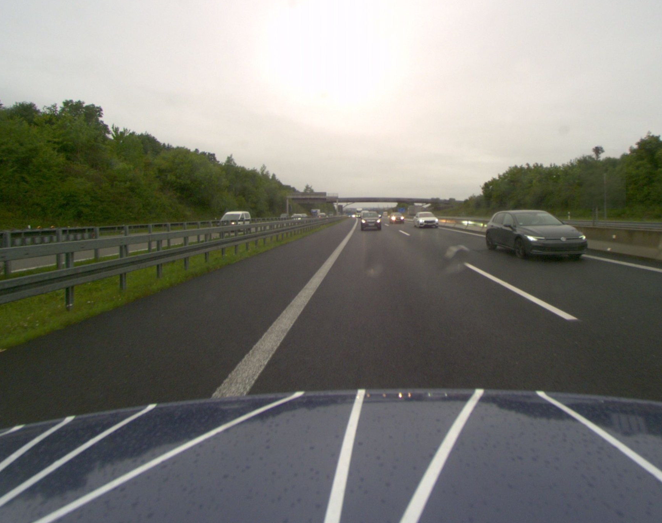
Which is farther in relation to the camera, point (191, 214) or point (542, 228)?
point (191, 214)

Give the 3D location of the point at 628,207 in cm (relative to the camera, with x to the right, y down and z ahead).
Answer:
(3586, -639, 3823)

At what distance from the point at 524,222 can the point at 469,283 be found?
618 centimetres

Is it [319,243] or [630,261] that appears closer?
[630,261]

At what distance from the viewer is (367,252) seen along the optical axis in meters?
14.2

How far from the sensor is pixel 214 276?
33.5 feet

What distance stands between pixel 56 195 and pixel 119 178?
750 cm

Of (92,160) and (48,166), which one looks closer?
(48,166)

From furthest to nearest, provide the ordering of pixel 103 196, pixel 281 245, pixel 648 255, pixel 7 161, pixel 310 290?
pixel 103 196 → pixel 7 161 → pixel 281 245 → pixel 648 255 → pixel 310 290

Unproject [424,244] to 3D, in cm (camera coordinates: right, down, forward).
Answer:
(457, -87, 1649)

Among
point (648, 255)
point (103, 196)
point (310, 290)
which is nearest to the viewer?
point (310, 290)

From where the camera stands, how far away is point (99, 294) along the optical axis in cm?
964

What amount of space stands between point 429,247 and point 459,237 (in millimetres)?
5278

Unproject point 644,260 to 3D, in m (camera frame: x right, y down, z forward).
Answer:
(8.56, 0.00, 8.80)

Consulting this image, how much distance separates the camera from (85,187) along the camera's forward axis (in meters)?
38.8

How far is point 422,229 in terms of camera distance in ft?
91.1

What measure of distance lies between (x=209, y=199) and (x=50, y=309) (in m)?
59.3

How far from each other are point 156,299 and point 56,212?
37.5 meters

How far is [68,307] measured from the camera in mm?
8282

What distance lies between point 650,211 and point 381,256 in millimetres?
40869

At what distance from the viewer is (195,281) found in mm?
9575

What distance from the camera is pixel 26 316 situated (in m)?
7.21

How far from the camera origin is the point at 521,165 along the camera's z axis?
68.1 m
